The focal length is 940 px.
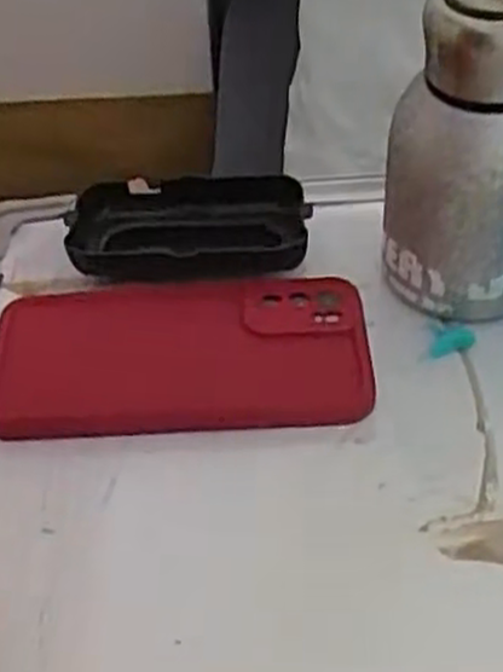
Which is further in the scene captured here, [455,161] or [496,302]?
[496,302]

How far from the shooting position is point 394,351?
409mm

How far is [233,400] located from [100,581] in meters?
0.087

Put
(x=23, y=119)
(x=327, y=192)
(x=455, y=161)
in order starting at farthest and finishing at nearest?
(x=23, y=119) → (x=327, y=192) → (x=455, y=161)

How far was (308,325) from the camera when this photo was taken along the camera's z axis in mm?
400

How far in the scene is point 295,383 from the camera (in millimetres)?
371

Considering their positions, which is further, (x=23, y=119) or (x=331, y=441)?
(x=23, y=119)

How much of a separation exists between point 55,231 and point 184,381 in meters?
0.140

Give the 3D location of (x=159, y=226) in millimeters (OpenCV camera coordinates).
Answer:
(-46, -54, 461)

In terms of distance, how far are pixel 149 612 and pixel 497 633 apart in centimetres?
11.7

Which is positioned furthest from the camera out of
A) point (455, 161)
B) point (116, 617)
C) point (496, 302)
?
point (496, 302)

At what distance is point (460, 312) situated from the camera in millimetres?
408

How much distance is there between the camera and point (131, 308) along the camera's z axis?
419 mm

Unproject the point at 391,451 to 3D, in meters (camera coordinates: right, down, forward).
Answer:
(0.054, 0.045, 0.368)

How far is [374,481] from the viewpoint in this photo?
356 mm

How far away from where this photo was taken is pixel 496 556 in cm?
33.3

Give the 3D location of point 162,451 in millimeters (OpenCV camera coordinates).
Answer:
(-36, 47, 378)

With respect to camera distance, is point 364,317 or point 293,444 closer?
point 293,444

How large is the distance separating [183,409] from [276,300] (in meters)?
0.073

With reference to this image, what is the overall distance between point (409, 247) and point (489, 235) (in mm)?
34

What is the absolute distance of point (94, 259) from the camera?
1.423 ft

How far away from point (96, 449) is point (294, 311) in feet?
0.340

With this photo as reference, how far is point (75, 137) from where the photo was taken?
3.965 feet
